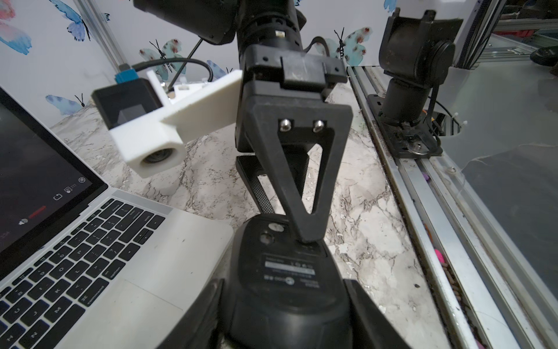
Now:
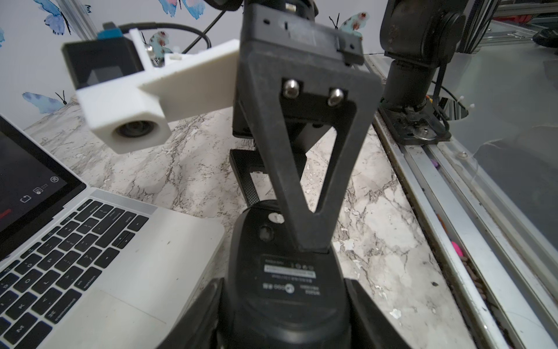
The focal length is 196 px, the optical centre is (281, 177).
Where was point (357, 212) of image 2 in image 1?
[352, 219]
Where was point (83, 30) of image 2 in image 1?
[102, 37]
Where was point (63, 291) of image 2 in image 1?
[92, 279]
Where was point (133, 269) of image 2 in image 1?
[152, 262]
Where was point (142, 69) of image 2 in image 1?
moved
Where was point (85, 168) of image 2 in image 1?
[105, 169]
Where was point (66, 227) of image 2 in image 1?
[91, 223]
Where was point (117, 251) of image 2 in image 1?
[138, 246]
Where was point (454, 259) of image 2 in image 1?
[436, 265]
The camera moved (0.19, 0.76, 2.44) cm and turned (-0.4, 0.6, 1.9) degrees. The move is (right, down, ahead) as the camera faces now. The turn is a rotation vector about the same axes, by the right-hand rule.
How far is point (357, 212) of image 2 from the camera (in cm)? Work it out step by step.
Same point in image 1: (352, 219)
Lens distortion: small
Corrected for the turn = (352, 219) rotated by (0.4, -0.6, -1.9) degrees = (351, 215)
Disparity in x = 351 - 357 = -6 px, too small to triangulate
Estimated depth: about 21.1 cm
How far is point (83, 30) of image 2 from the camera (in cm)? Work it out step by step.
Same point in image 1: (102, 37)
Lens distortion: small, but non-square pixels can throw off triangulation
Estimated depth: about 53.3 cm
